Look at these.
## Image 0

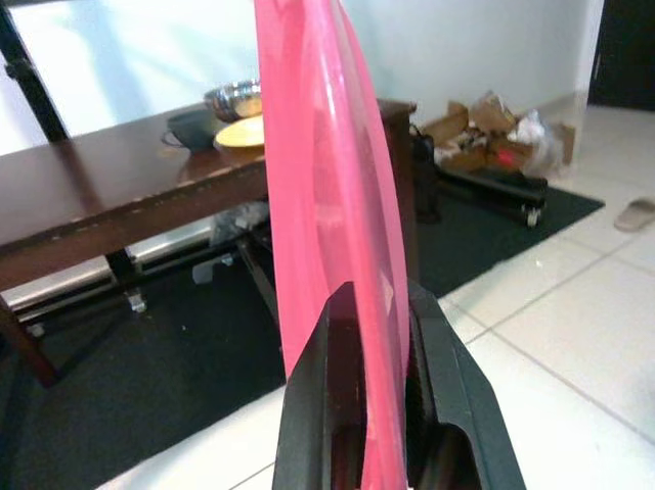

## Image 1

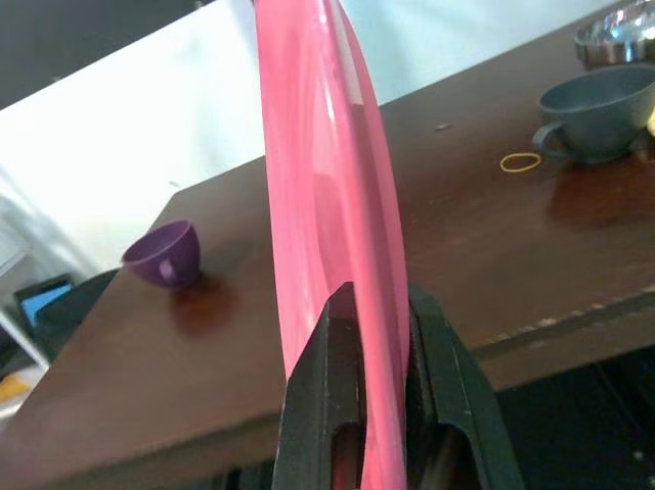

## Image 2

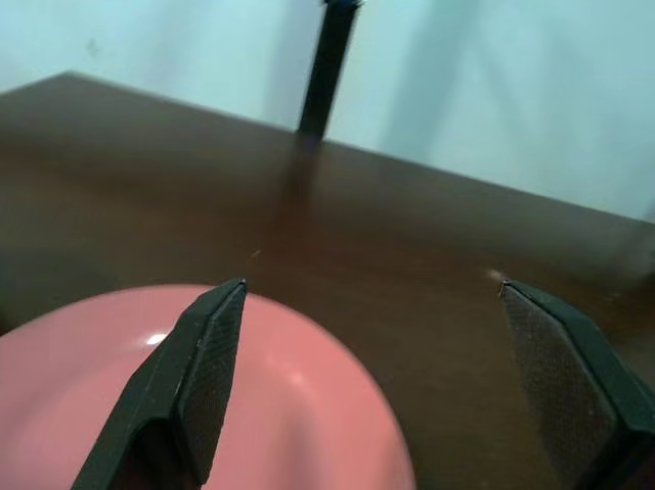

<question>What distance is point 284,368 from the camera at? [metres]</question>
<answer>I'd say 0.212 m.</answer>
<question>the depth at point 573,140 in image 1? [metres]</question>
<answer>I'd say 0.359 m.</answer>
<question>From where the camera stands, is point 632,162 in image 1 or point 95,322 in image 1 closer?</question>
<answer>Point 632,162 in image 1, by the look of it.</answer>
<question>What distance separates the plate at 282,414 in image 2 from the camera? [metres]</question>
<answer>Roughly 0.195 m.</answer>
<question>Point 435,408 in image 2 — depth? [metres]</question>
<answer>Roughly 0.223 m.</answer>
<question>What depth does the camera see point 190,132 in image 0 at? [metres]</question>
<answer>It's about 0.718 m away.</answer>
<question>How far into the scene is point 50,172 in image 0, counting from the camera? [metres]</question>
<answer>Somewhere near 0.801 m.</answer>
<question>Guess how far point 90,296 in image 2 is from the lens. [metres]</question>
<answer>Around 0.231 m.</answer>
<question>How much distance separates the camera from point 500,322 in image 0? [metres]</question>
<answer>1.115 m or so.</answer>
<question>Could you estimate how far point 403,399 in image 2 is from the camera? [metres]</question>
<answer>0.224 m or so.</answer>
